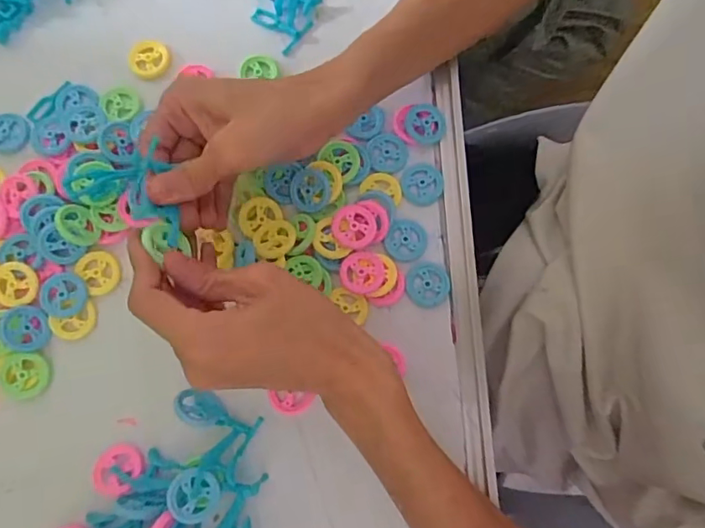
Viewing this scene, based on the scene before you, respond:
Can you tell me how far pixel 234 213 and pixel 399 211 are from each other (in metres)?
0.115

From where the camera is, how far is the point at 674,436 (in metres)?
0.320

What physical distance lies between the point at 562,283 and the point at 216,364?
27.3 cm

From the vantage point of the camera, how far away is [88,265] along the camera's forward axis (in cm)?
35.4

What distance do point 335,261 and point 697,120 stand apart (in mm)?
244

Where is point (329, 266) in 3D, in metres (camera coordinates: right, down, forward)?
(-0.016, 0.002, 0.352)

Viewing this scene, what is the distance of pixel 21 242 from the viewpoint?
353mm

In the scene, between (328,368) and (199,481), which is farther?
(199,481)

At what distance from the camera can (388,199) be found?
361mm

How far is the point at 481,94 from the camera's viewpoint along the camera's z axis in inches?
31.29

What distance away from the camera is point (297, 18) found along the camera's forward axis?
394 millimetres

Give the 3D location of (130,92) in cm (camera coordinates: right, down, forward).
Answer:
(-16.2, -12.5, 38.1)

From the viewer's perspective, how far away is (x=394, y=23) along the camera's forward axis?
32.2cm

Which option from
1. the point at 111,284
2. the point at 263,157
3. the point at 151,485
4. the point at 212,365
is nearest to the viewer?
the point at 212,365

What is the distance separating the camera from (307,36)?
1.292 feet

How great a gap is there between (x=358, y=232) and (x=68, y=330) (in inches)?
7.98

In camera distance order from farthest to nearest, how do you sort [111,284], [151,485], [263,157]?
[111,284]
[151,485]
[263,157]

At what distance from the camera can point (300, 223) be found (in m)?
0.359

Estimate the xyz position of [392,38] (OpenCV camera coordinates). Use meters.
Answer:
(0.024, -0.137, 0.318)

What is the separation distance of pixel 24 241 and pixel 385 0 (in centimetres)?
31.6

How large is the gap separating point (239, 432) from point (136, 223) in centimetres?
15.7

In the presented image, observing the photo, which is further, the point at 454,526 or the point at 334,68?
the point at 334,68

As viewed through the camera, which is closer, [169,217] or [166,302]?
[166,302]
